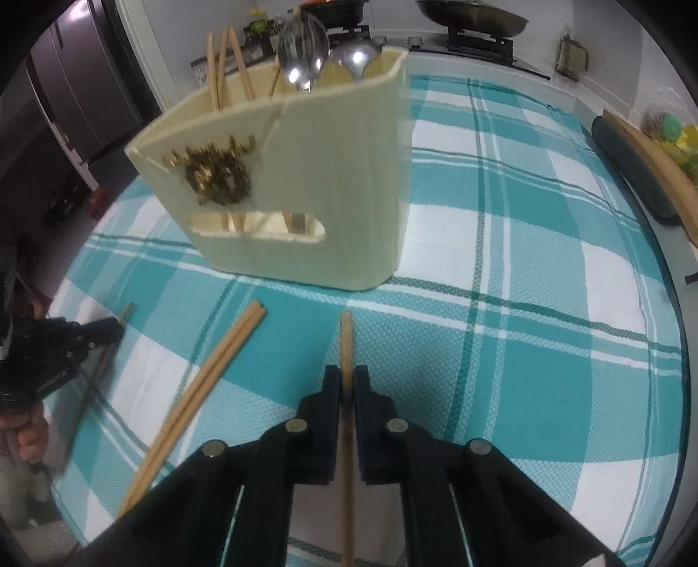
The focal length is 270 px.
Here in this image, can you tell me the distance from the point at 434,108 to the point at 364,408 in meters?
0.41

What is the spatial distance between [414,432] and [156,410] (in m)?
0.18

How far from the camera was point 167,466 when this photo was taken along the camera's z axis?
12.8cm

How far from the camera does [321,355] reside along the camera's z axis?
0.511ft

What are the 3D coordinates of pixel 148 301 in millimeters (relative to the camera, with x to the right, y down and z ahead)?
(-183, 0, 202)

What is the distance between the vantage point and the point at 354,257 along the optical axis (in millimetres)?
143

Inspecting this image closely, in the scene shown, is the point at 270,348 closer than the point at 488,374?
No

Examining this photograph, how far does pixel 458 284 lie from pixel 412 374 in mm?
67

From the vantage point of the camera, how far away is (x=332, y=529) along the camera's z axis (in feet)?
0.34

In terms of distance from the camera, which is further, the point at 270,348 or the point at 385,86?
the point at 270,348

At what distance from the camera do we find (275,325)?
17.0cm

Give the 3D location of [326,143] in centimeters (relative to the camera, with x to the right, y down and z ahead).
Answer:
(-0.6, -5.7, 8.5)

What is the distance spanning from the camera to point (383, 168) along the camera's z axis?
100 millimetres

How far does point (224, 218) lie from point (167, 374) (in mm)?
121

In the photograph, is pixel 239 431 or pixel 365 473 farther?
pixel 239 431

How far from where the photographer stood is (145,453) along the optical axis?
0.431 feet

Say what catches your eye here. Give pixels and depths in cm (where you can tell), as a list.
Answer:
- spoons [306, 48]
- standing chopsticks [212, 67]
- utensil holder [349, 183]: 10.1 cm
- checked cloth [524, 349]: 13.5 cm

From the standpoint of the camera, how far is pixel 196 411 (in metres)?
0.15
